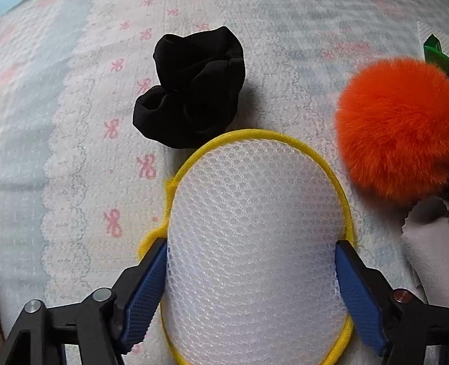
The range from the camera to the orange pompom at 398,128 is 9.4 centimetres.
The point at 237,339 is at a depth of 8.6 centimetres.
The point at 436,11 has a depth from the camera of 20.0 centimetres.
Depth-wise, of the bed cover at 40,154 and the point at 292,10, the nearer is the bed cover at 40,154.
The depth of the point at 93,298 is 7.3 centimetres.
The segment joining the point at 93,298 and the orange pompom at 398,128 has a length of 13.5 centimetres.
